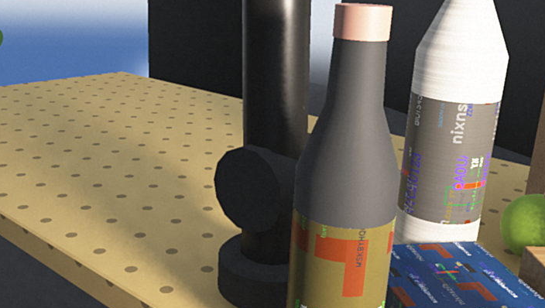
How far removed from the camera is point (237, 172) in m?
0.40

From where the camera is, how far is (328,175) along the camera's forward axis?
30.1 cm

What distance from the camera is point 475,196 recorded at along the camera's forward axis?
49.8 cm

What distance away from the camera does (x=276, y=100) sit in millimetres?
387

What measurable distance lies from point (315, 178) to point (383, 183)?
0.119 feet

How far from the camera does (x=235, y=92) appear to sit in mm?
2709

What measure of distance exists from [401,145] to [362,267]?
0.58 meters

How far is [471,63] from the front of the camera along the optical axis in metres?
0.46

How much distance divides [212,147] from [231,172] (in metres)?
0.41

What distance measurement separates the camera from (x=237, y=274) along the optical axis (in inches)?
16.38

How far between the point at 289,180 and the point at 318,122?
0.09m

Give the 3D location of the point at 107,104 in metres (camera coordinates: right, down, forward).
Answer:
(-0.305, -0.092, 1.030)

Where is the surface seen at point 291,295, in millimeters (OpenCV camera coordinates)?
(11, 85, 340)

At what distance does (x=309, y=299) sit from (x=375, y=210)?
0.07 m

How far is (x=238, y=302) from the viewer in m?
0.42

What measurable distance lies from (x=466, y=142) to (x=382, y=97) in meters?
0.20

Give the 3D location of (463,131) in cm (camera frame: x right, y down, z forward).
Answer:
(16.0, -1.9, 47.3)

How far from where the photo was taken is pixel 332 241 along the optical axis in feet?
1.01
